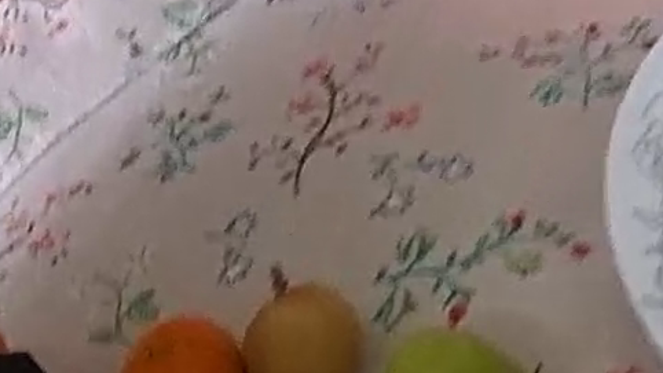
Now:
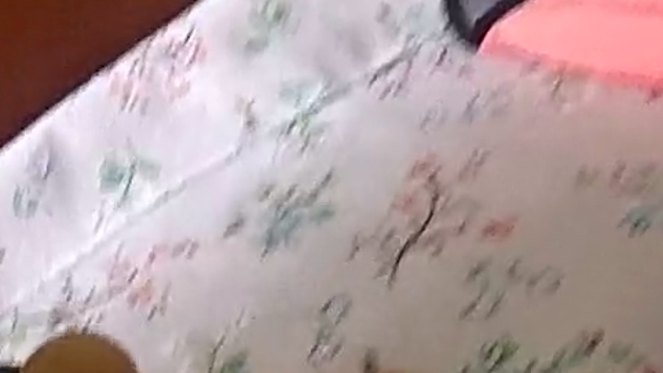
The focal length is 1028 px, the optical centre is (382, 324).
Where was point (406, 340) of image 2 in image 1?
[317, 248]
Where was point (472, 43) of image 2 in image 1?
out of view
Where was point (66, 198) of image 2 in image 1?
out of view
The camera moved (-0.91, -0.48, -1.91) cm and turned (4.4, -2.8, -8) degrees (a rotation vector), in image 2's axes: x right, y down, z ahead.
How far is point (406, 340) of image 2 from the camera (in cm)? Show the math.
In image 1: (317, 248)
Lens distortion: small
Without the rotation = (317, 248) rotated by (-4.4, 2.8, 8) degrees = (373, 322)
Shift in x = 373 - 406 = -33 px
Pixels from centre = 373 - 382 = -9 px
Depth = (focal length * move right - pixels from centre * move ahead) / shift = (1028 * (-0.91) - (-9) * (-1.91)) / (-33) = (-935.48 - 17.19) / (-33) = -952.67 / (-33) = 28.9 cm
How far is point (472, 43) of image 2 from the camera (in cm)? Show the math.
In image 1: out of view, so can't triangulate
Estimated depth ~ 40.5 cm
